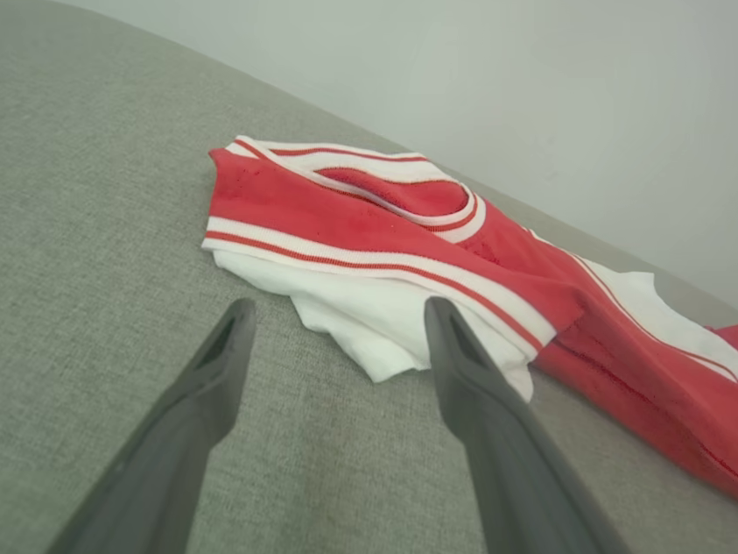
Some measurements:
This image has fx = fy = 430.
1. What's the depth to the crumpled red-and-white jersey garment at (631, 396)?
207 mm from the camera.
2. Distance, the point at (619, 205) to the crumpled red-and-white jersey garment at (631, 396)?
It's about 469 mm.
3. distance from camera to the point at (619, 205)?
Close to 598 mm.
